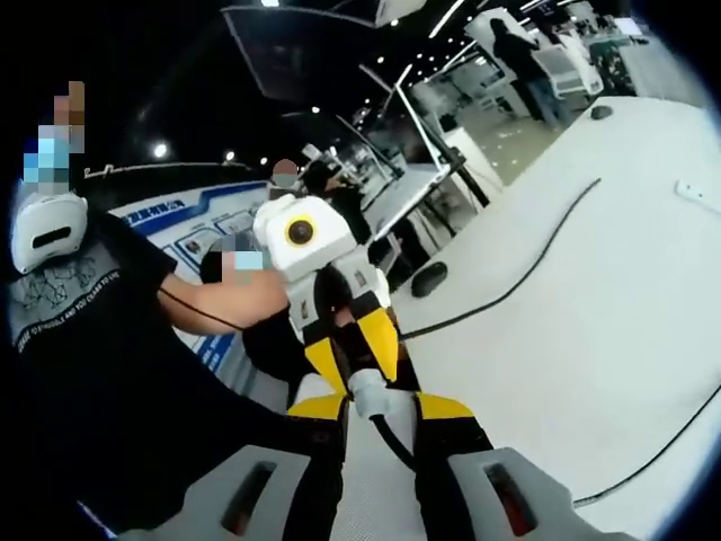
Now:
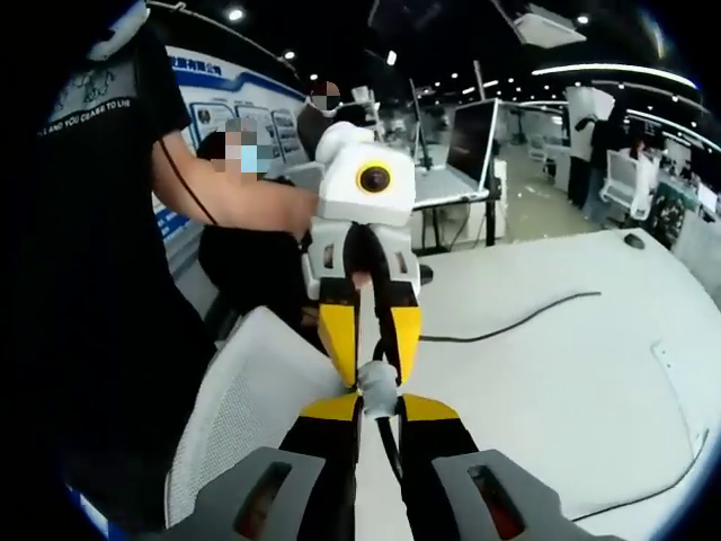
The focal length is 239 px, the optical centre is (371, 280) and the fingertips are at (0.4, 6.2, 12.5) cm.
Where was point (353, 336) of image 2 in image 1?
[333, 360]
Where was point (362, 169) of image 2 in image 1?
[287, 231]
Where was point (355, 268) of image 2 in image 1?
[329, 306]
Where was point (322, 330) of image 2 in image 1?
[315, 368]
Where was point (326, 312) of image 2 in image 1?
[309, 353]
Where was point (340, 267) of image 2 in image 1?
[313, 312]
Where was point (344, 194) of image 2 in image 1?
[286, 260]
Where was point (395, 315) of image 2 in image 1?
[362, 324]
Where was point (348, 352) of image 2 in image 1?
[333, 374]
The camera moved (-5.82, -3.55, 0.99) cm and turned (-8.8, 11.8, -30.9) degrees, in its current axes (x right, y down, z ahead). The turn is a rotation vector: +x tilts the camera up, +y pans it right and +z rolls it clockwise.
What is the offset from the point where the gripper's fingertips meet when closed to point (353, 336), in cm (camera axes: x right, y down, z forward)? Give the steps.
Same point in image 1: (333, 360)
Lens distortion: small
Corrected for the turn = (333, 360) rotated by (8.8, -11.8, 30.9) degrees = (256, 282)
Parallax in x = 256 − 353 = -97 px
Pixels from centre = 256 − 371 = -115 px
Depth = (focal length × move right − pixels from centre × move ahead) / parallax = (239 × (-5.82) − (-115) × 0.99) / (-97) = (-1390.98 − (-113.85)) / (-97) = -1277.13 / (-97) = 13.2 cm
Right of the camera = (x − centre x) × depth / focal length = (353 − 371) × 13.2 / 239 = -1.0 cm
Down from the camera = (y − centre y) × depth / focal length = (336 − 280) × 13.2 / 239 = 3.1 cm
From the fingertips = (right, down, depth) − fingertips = (-1.0, 3.1, 13.2) − (0.4, 6.2, 12.5) = (-1.4, -3.1, 0.7) cm
Between the fingers? no
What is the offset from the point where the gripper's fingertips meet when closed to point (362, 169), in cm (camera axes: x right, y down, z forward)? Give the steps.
Same point in image 1: (287, 231)
Lens distortion: small
Corrected for the turn = (287, 231) rotated by (8.8, -11.8, 30.9) degrees = (277, 130)
Parallax in x = 277 − 362 = -85 px
Pixels from centre = 277 − 371 = -94 px
Depth = (focal length × move right − pixels from centre × move ahead) / parallax = (239 × (-5.82) − (-94) × 0.99) / (-85) = (-1390.98 − (-93.06)) / (-85) = -1297.92 / (-85) = 15.3 cm
Right of the camera ≈ -0.7 cm
Down from the camera ≈ -7.7 cm
From the fingertips = (right, down, depth) − fingertips = (-0.7, -7.7, 15.3) − (0.4, 6.2, 12.5) = (-1.1, -13.9, 2.8) cm
Between the fingers? no
